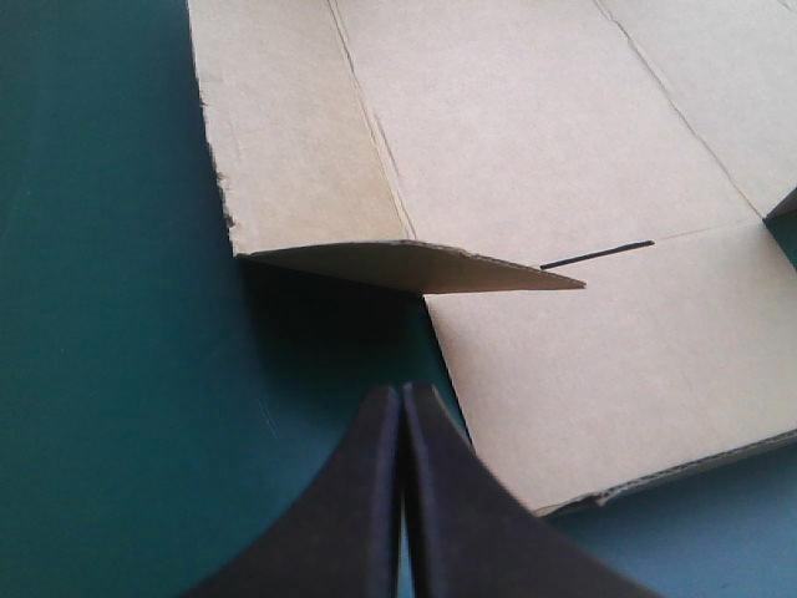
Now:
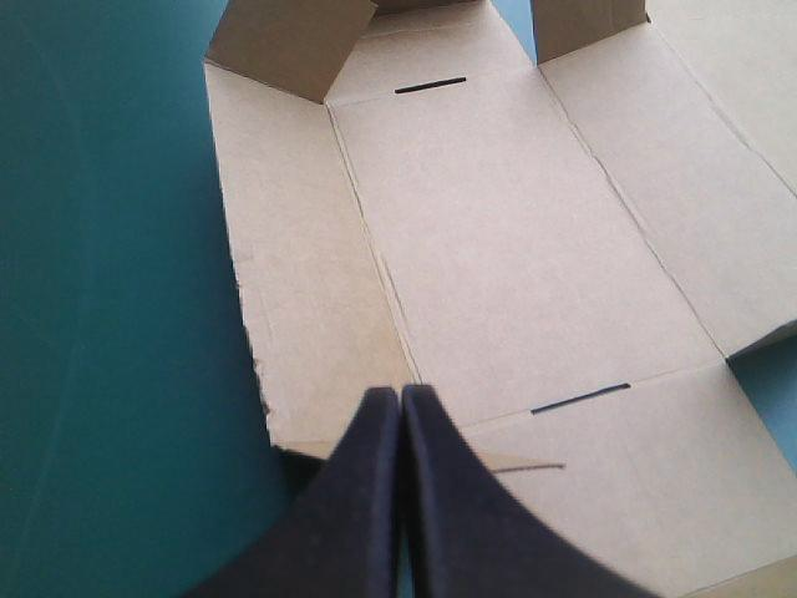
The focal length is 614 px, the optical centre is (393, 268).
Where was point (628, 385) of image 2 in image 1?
[651, 243]
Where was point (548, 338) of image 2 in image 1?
[560, 195]
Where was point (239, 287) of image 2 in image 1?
[204, 105]
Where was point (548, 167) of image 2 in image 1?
[563, 29]
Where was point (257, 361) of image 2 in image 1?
[221, 176]
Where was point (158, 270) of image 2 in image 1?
[121, 121]
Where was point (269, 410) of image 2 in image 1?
[233, 223]
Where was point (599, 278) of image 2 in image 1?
[619, 137]
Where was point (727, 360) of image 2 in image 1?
[765, 220]
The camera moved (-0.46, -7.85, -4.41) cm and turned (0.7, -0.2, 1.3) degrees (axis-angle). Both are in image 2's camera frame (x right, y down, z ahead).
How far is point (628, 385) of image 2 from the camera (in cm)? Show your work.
Match in image 1: (651, 243)
Lens distortion: small
With the camera's turn undone = (651, 243) rotated by (-0.7, 0.2, -1.3) degrees = (653, 245)
Disparity in y = 245 - 385 = -140 px
Pixels from centre = 245 - 268 = -23 px
Depth = (focal length × move down - pixels from centre × move ahead) / disparity = (614 × (-7.85) - (-23) × (-4.41)) / (-140) = (-4819.9 - 101.43) / (-140) = -4921.33 / (-140) = 35.2 cm
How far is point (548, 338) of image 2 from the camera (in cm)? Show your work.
Match in image 1: (560, 195)
Lens distortion: small
With the camera's turn undone = (560, 195) rotated by (-0.7, 0.2, -1.3) degrees = (560, 199)
Disparity in y = 199 - 338 = -139 px
Pixels from centre = 199 - 268 = -69 px
Depth = (focal length × move down - pixels from centre × move ahead) / disparity = (614 × (-7.85) - (-69) × (-4.41)) / (-139) = (-4819.9 - 304.29) / (-139) = -5124.19 / (-139) = 36.9 cm
